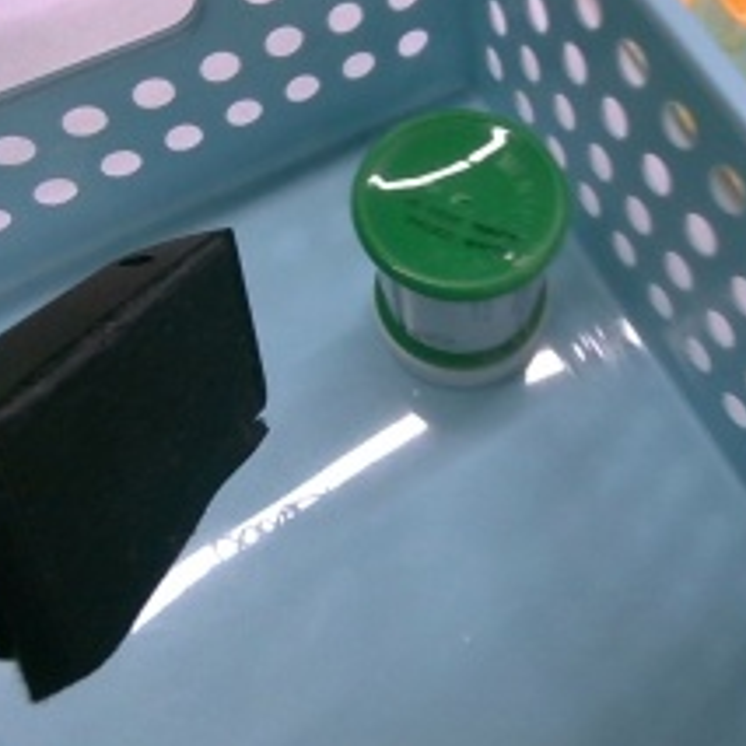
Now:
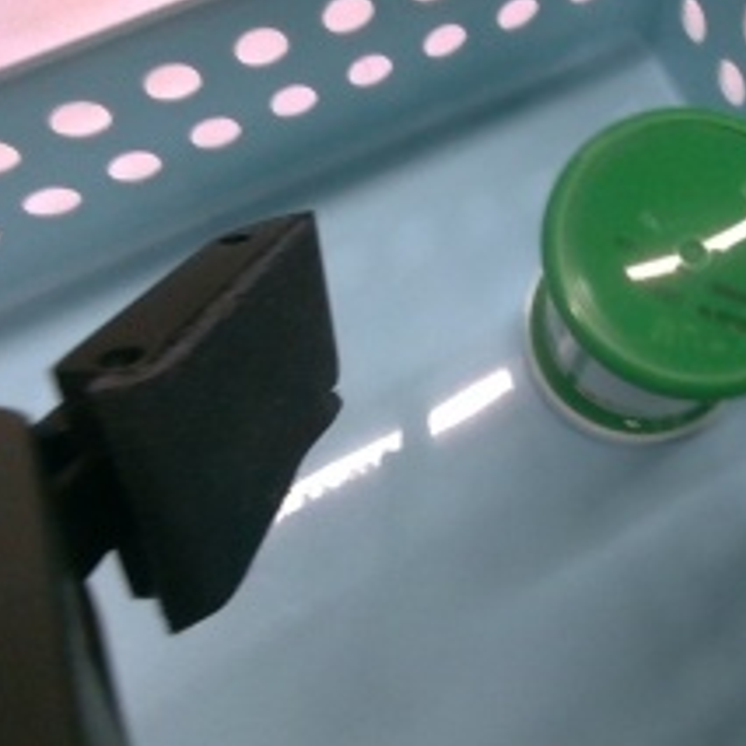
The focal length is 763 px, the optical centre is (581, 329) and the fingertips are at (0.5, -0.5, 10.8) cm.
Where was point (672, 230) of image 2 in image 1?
[441, 188]
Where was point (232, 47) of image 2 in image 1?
[131, 93]
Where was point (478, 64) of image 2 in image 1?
[335, 106]
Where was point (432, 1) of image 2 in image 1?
[287, 57]
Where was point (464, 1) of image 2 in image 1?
[313, 57]
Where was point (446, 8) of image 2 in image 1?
[300, 63]
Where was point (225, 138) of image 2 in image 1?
[130, 168]
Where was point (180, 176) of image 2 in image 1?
[95, 200]
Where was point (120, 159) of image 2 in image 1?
[44, 185]
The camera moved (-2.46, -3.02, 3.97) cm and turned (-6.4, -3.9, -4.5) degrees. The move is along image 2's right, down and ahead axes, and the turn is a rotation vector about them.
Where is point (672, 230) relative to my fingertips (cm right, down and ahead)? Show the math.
Match in image 1: (441, 188)
Lens distortion: small
With the camera's turn undone = (441, 188) rotated by (6.4, 3.9, 4.5) degrees = (506, 91)
Disparity in x = 506 - 672 = -166 px
Pixels from centre = 506 - 581 = -75 px
Depth = (focal length × move right - pixels from centre × move ahead) / disparity = (763 × (-2.46) - (-75) × 3.97) / (-166) = (-1876.98 - (-297.75)) / (-166) = -1579.23 / (-166) = 9.5 cm
Right of the camera = (x - centre x) × depth / focal length = (672 - 581) × 9.5 / 763 = 1.1 cm
Down from the camera = (y - centre y) × depth / focal length = (230 - 329) × 9.5 / 763 = -1.2 cm
From the fingertips = (right, down, depth) - fingertips = (1.1, -1.2, 9.5) - (0.5, -0.5, 10.8) = (0.6, -0.7, -1.3) cm
If I closed now, would that point be between the fingertips? maybe
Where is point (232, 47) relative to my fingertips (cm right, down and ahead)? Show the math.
Match in image 1: (131, 93)
Lens distortion: small
With the camera's turn undone = (131, 93) rotated by (6.4, 3.9, 4.5) degrees = (204, -27)
Disparity in y = -27 - 47 = -74 px
Pixels from centre = -27 - 329 = -356 px
Depth = (focal length × move down - pixels from centre × move ahead) / disparity = (763 × (-3.02) - (-356) × 3.97) / (-74) = (-2304.26 - (-1413.32)) / (-74) = -890.94 / (-74) = 12.0 cm
Right of the camera = (x - centre x) × depth / focal length = (232 - 581) × 12.0 / 763 = -5.5 cm
Down from the camera = (y - centre y) × depth / focal length = (47 - 329) × 12.0 / 763 = -4.4 cm
From the fingertips = (right, down, depth) - fingertips = (-5.5, -4.4, 12.0) - (0.5, -0.5, 10.8) = (-6.0, -3.9, 1.2) cm
If I closed now, would that point be between the fingertips? no
